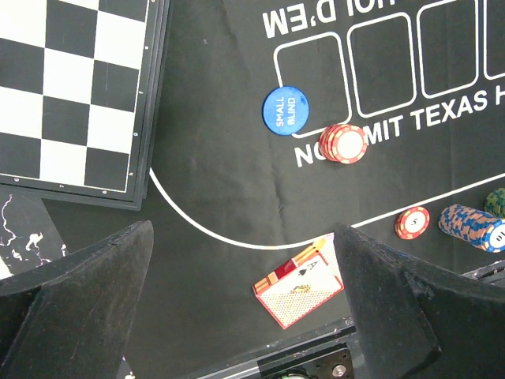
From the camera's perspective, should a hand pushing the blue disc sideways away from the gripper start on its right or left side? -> Left
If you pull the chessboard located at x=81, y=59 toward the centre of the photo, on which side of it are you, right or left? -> Right
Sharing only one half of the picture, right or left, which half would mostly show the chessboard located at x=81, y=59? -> Left
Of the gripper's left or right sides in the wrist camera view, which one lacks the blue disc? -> Left
